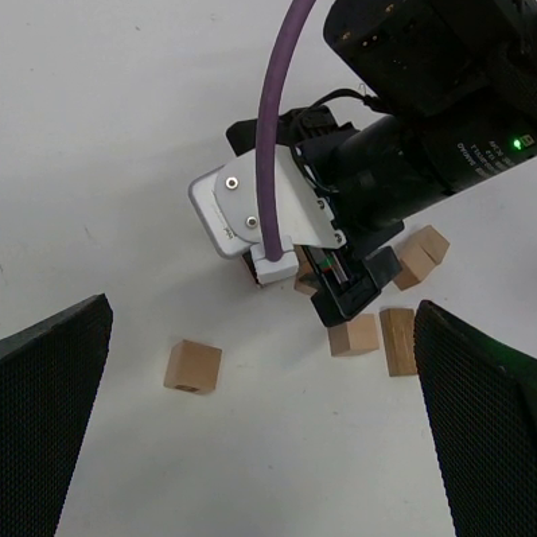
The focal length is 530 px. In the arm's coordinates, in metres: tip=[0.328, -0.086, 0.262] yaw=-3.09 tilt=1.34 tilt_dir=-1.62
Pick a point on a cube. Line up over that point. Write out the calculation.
Cube: pixel (193, 365)
Spot straight below the gripper: (115, 411)
Gap right in the image ≈ 0.045 m
Gap up in the image ≈ 0.031 m
Image right, in the arm's axes = (cos(yaw), sin(yaw)) = (cos(-3.09), sin(-3.09)) = (-0.999, -0.052)
Image up, in the arm's axes = (-sin(yaw), cos(yaw)) = (0.052, -0.999)
Move = gap right · image right + gap up · image up = 0.045 · (-0.999, -0.052) + 0.031 · (0.052, -0.999) = (-0.043, -0.033) m
Target = tip + move = (0.328, -0.086) + (-0.043, -0.033) = (0.285, -0.119) m
Length of the move = √((-0.043)² + (-0.033)²) = 0.054 m
Lined up already (within 0.02 m)? 0.054 ≥ 0.02, so no
